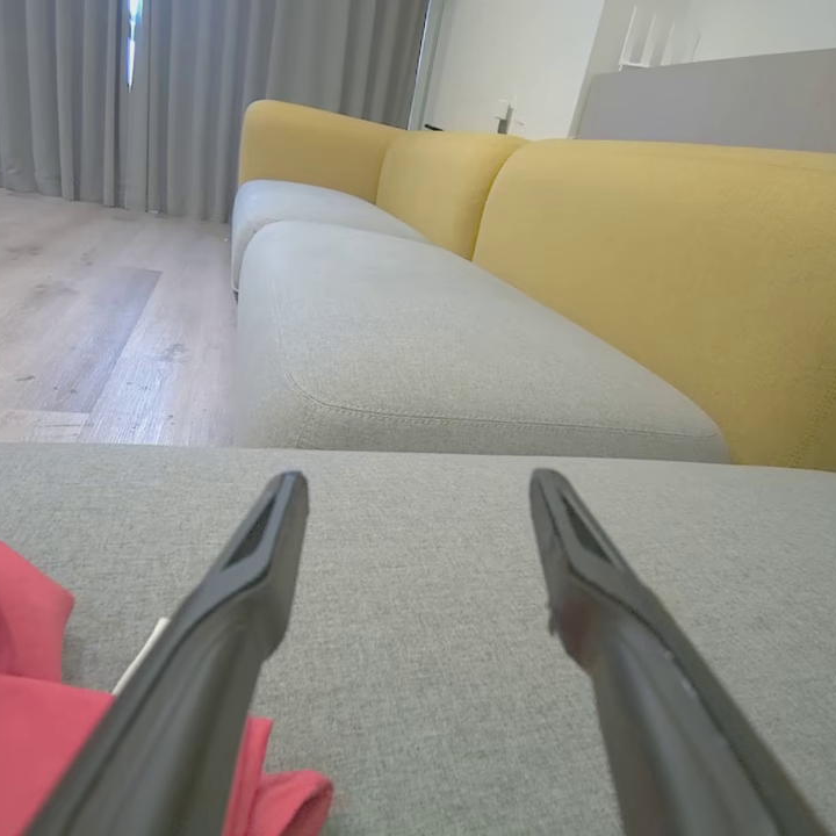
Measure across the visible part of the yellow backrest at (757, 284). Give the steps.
Actual span ≈ 41.8 cm
Edges: (732, 449), (778, 151)
Apparent span = √((778 − 732)² + (449 − 151)²) = 302 px
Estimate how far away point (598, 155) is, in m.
1.12
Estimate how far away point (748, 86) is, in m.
1.12
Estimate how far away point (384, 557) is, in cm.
25.7
